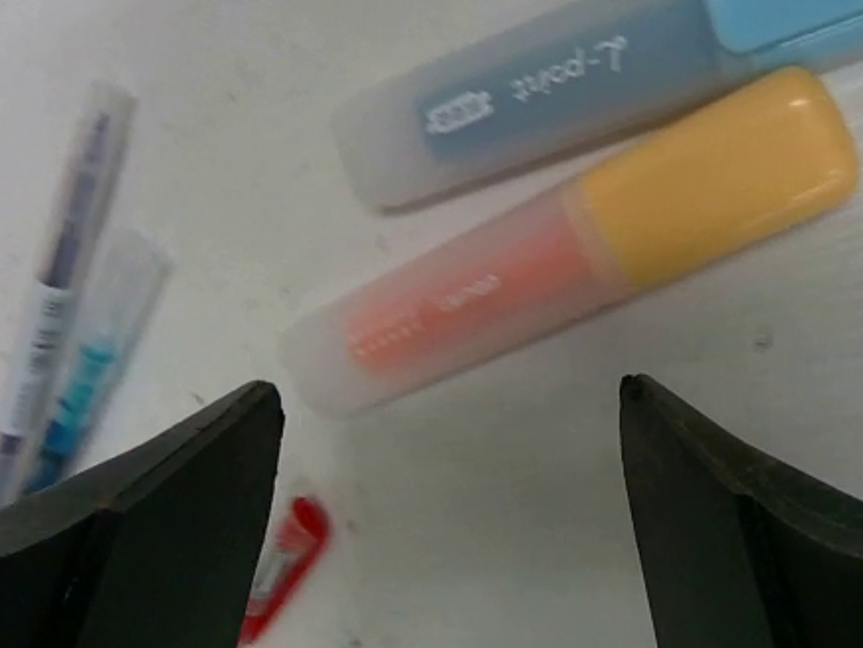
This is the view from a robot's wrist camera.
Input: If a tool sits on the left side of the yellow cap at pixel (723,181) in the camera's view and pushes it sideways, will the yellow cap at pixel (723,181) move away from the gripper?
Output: yes
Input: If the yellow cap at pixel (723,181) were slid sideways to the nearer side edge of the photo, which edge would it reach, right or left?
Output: right
